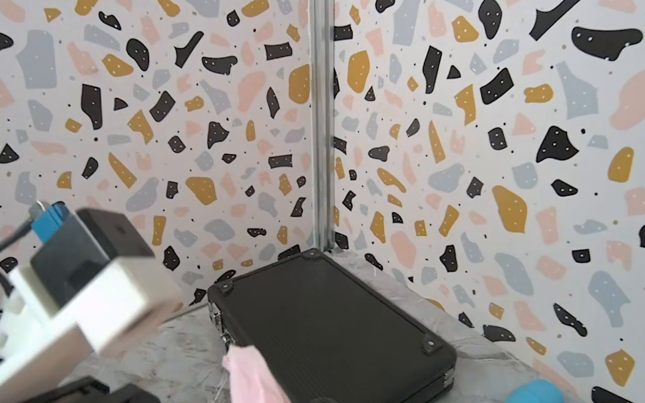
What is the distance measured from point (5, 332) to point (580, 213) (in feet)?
1.729

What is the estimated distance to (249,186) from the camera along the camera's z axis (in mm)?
736

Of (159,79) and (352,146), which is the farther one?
(352,146)

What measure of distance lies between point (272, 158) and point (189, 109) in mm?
178

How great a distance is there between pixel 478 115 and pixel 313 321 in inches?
12.99

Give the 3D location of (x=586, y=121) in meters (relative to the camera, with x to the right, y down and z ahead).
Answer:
(0.277, -0.078, 0.450)

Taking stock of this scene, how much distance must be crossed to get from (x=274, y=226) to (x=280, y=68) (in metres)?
0.278

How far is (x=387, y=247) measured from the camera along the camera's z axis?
2.410ft

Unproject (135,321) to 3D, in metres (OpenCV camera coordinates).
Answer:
(-0.068, 0.041, 0.139)

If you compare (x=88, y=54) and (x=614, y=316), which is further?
(x=88, y=54)

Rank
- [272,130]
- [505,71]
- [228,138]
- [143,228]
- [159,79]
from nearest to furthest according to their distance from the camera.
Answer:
[505,71] → [159,79] → [143,228] → [228,138] → [272,130]

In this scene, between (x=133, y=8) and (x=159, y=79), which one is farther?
(x=159, y=79)

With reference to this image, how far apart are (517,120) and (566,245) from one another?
14.8 cm

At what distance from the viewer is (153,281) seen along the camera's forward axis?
149mm

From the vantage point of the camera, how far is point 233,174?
0.711 metres

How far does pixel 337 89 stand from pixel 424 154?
8.45 inches

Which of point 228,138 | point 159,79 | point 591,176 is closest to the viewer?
point 591,176

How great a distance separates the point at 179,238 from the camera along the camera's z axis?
68.0 cm

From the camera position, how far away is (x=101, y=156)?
575mm

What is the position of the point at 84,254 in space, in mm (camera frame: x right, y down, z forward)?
(-87, 18, 139)

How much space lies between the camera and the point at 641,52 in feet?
1.330

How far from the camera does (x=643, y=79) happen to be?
0.408 m

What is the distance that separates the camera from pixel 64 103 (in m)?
0.532
